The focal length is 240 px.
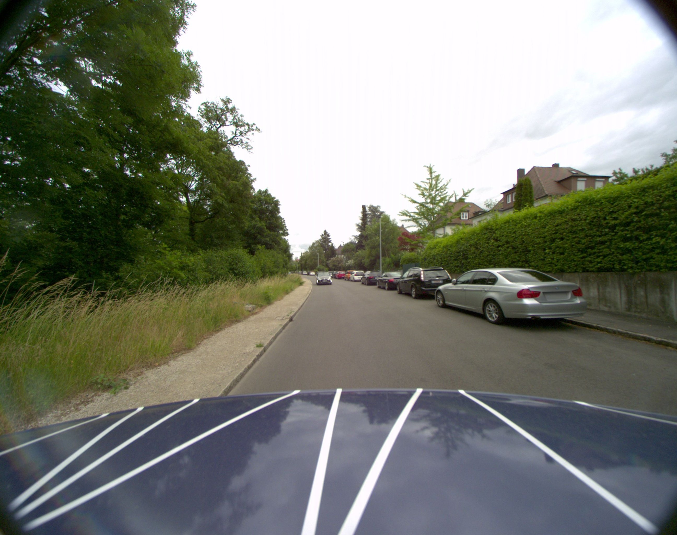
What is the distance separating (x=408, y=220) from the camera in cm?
3071

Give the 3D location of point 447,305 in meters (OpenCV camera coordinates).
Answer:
(3.73, 1.23, 8.27)

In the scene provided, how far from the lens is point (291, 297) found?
15.0 m

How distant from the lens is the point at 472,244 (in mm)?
12454

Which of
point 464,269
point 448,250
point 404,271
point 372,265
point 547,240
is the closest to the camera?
point 547,240

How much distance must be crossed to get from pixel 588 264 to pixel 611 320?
1.63 m

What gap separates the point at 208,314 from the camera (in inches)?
237

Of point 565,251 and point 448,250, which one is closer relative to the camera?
point 565,251

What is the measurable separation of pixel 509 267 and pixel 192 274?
1231 centimetres

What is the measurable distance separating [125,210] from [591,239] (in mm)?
14963

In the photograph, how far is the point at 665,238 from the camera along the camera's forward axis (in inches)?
208

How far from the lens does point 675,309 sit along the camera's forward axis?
5105 millimetres

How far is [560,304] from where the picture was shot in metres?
5.33

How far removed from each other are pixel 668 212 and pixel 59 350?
38.9 feet

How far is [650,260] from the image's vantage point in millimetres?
6235

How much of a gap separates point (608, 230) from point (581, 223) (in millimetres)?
744

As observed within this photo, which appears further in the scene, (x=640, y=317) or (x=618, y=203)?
(x=618, y=203)

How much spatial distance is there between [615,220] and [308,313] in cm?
968

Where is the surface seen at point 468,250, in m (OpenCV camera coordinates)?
(6.96, -1.04, 12.85)

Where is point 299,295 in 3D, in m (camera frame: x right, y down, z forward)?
(-2.75, 1.70, 16.30)

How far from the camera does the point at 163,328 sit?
14.7 feet

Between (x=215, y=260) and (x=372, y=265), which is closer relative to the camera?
(x=215, y=260)

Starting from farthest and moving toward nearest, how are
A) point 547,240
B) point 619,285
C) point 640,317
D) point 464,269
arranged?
1. point 464,269
2. point 547,240
3. point 619,285
4. point 640,317
